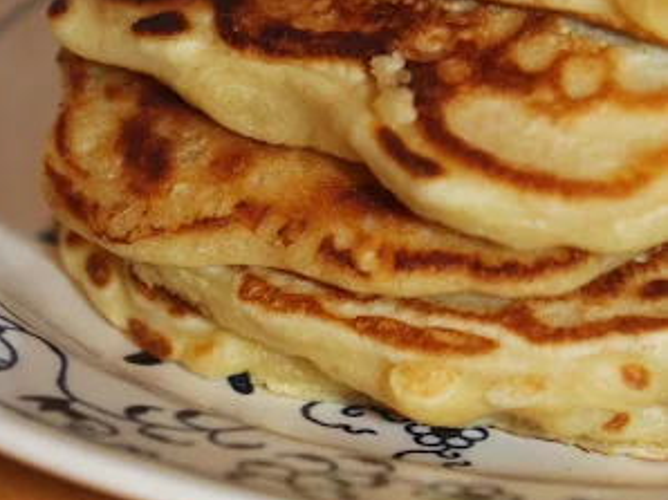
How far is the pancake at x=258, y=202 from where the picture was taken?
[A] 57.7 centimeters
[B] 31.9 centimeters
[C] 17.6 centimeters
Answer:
B
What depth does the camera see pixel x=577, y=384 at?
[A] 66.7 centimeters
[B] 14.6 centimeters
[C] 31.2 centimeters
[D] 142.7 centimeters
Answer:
C
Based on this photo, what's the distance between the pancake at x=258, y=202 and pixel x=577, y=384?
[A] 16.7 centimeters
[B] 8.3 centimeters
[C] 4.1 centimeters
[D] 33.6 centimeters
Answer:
C
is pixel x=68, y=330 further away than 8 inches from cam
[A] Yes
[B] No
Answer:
A
